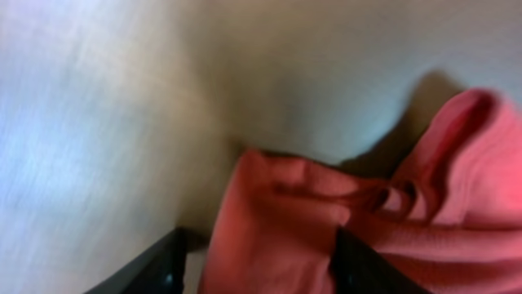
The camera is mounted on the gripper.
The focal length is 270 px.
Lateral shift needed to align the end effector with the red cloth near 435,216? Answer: My estimate is 66 millimetres right.
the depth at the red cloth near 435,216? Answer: Estimated at 98 millimetres.
